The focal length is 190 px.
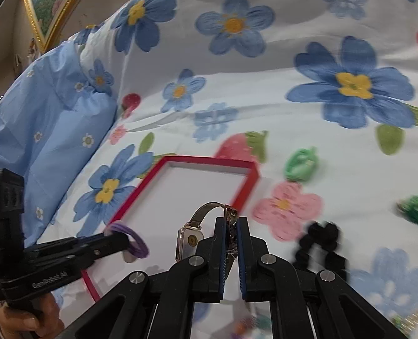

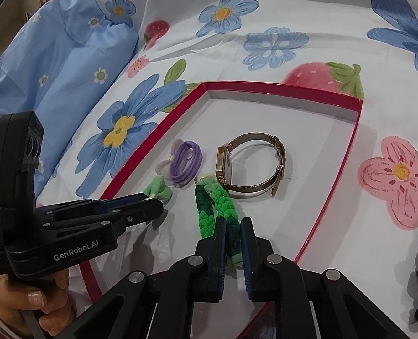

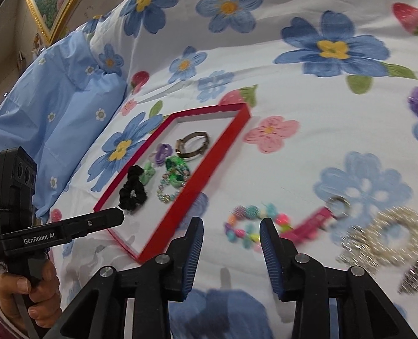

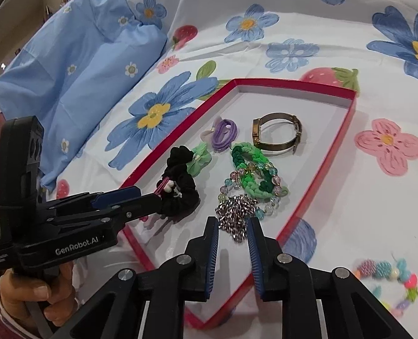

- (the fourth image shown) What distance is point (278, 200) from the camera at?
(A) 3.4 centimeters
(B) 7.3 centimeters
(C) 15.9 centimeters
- (C)
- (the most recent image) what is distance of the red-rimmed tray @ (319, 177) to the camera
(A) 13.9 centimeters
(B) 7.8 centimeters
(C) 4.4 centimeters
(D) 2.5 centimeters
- (A)
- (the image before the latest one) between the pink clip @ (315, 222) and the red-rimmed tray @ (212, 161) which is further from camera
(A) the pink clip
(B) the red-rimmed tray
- (B)
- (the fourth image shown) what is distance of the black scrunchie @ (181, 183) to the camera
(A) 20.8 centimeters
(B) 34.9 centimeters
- (A)
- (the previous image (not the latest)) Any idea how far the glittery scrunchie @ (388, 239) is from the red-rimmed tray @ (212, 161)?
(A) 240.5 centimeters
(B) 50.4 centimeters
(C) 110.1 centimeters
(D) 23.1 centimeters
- (D)
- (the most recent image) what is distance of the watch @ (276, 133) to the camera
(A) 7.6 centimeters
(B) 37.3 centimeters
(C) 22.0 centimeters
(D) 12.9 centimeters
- (C)
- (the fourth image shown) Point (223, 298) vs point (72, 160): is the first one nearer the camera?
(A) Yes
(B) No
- (A)
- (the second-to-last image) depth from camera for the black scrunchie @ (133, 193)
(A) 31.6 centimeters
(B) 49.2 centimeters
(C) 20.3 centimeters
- (A)
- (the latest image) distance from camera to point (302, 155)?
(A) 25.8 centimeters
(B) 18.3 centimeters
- (B)
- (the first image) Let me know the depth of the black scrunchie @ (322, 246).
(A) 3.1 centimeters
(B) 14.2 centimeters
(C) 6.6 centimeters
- (B)
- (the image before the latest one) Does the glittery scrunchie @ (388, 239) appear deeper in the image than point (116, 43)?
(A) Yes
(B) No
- (B)
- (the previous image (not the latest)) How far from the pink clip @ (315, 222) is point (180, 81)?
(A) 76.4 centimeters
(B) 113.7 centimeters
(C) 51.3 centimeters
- (C)
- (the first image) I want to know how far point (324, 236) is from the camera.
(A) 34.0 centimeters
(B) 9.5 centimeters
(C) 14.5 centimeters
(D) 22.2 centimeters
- (C)
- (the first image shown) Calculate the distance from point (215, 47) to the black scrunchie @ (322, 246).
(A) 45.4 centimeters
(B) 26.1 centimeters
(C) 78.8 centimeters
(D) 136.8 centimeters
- (A)
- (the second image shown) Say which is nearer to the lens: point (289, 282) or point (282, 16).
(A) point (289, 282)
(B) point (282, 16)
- (A)
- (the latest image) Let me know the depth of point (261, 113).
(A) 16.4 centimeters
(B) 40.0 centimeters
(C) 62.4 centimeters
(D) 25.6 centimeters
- (D)
